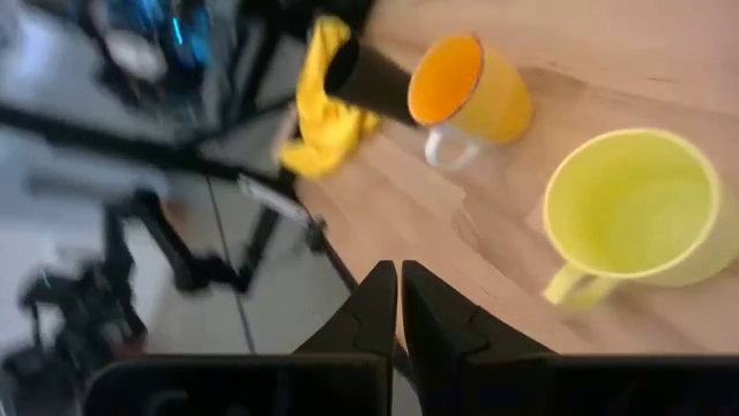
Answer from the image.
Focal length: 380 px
Question: If the picture were rotated 90 degrees clockwise, would the yellow-green mug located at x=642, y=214 appear below or above the black cup?
Answer: below

Question: Putting the yellow-green mug into the spot the white handle currently occupies means moving it which way in the image, left or right?
Answer: left

Question: Would the yellow-green mug need a longer hook than the black cup to pull it in to the camera?
Answer: no

Question: If you cropped rows off the bottom of the photo one at a time, which of the white handle or the yellow-green mug would disappear first?
Answer: the yellow-green mug

Question: From the camera's perspective, should a hand pushing the white handle sideways toward the gripper start on its right or left side?
Answer: right

Question: Under the rule 'ignore the yellow-green mug unless it is the nearer of it and the black cup to the lens', is the yellow-green mug ignored?
Answer: no

